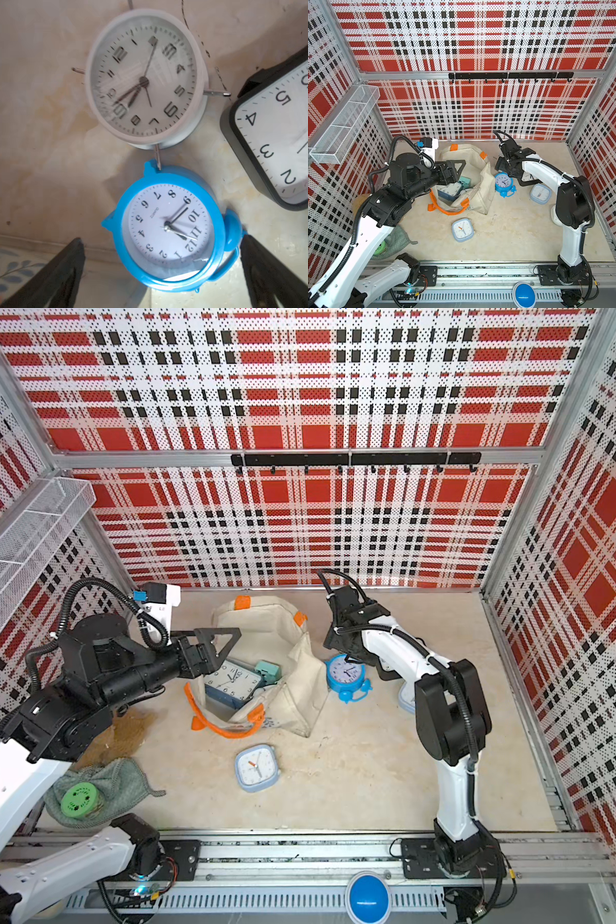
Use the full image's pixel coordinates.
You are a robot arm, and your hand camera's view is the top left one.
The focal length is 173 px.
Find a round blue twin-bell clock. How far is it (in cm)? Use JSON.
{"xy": [172, 235], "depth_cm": 17.0}
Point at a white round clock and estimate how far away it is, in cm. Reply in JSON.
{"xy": [146, 76], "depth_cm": 15.4}
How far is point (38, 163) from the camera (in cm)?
22.6
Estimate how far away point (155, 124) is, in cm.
15.3
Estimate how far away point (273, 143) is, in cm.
14.6
